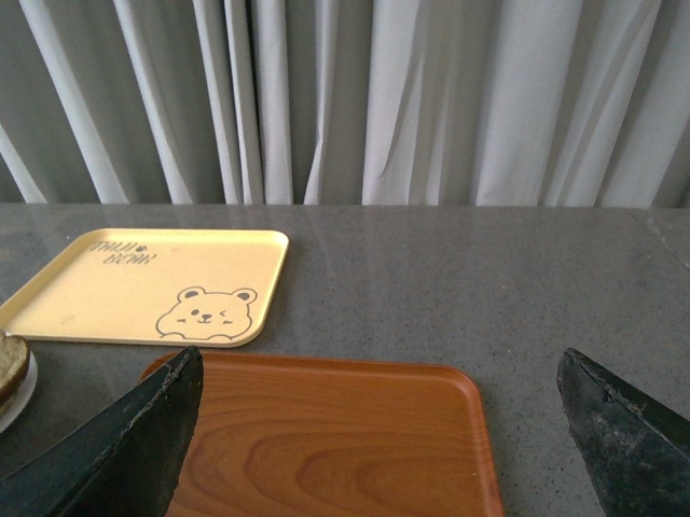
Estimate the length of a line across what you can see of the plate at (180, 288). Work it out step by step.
Actual size ≈ 31.1 cm
Edge pixels: (24, 285), (274, 289)
Size in the image = √((274 − 24)² + (289 − 285)²) = 250 px
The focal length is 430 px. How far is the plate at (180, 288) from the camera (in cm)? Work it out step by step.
Distance = focal length × actual size ÷ size in the image = 430 × 31.1 ÷ 250 = 53.5 cm
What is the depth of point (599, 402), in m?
0.084
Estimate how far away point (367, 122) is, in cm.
64.8
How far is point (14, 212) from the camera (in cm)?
71.7
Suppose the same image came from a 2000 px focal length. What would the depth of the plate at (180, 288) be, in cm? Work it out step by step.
Distance = focal length × actual size ÷ size in the image = 2000 × 31.1 ÷ 250 = 248.8 cm
